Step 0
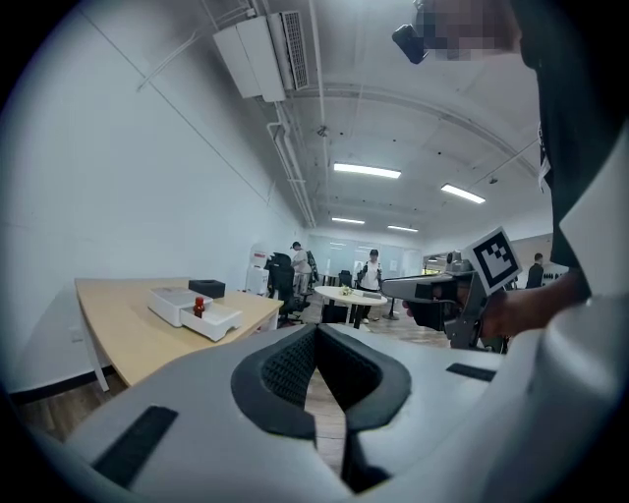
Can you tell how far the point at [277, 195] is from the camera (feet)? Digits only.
10.5
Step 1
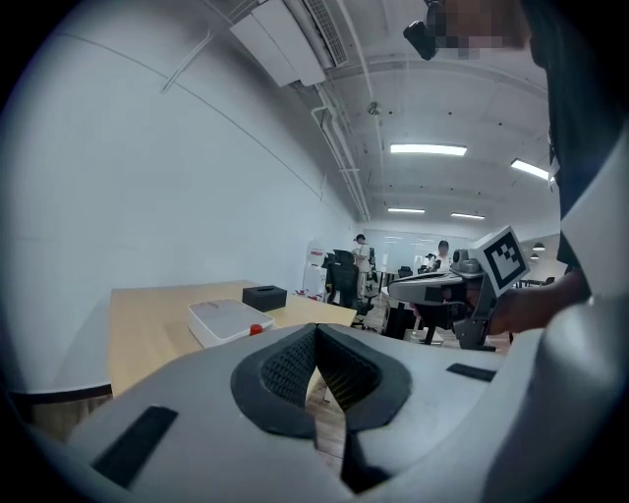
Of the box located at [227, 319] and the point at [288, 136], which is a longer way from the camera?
point at [288, 136]
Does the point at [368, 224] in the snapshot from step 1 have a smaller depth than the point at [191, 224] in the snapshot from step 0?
No
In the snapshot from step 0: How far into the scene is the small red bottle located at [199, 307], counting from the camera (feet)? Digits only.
1.5
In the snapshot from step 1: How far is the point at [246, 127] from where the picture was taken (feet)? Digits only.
3.5
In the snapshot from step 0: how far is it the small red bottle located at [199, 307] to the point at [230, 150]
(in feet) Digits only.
6.3
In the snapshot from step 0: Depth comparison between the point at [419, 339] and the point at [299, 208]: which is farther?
point at [299, 208]
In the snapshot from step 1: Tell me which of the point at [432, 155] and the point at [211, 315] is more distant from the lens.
point at [432, 155]
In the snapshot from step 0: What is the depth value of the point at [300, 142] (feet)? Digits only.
7.4
